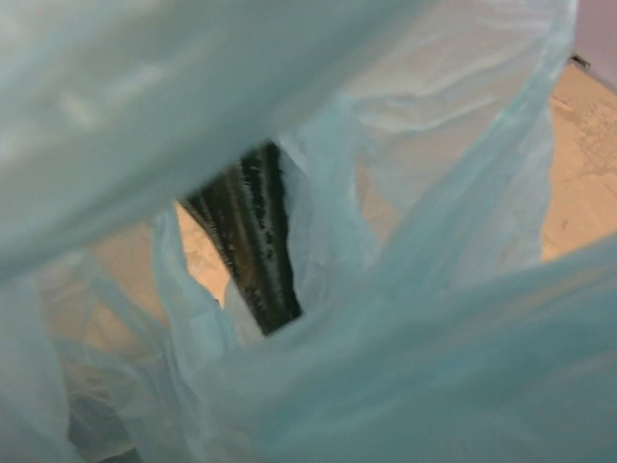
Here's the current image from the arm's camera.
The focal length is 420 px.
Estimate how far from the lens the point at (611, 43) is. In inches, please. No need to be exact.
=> Estimated at 22 in.
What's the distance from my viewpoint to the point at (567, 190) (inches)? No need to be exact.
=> Somewhere near 17 in.
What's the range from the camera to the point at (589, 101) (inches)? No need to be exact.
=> I'd estimate 21 in.
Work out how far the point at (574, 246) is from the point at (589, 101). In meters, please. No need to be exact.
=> The distance is about 0.27 m.
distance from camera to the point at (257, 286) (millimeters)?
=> It's 68 mm away.
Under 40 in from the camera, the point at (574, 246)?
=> yep
